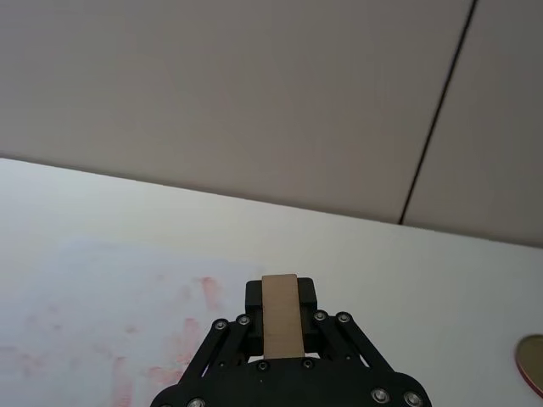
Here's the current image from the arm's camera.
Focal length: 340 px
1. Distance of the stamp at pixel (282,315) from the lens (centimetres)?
About 15.1 centimetres from the camera.
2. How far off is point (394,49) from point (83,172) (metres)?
About 0.420 metres apart.
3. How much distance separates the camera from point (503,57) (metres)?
It's 0.284 metres away.
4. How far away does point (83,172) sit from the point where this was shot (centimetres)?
Roughly 46.6 centimetres from the viewpoint.
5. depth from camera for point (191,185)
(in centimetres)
I'd estimate 44.6 centimetres.
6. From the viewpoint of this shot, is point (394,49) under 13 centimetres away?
no
